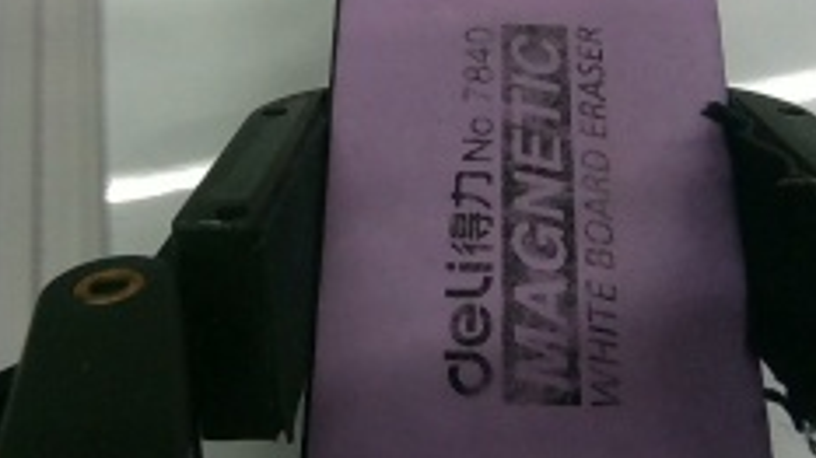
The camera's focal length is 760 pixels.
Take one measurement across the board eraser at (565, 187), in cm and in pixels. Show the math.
True span ≈ 4.4 cm
Opposite edges: (330, 187), (730, 187)
Apparent span = 730 - 330 = 400 px
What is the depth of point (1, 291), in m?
0.126
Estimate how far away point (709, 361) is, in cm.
7.8
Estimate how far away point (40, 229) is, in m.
0.122
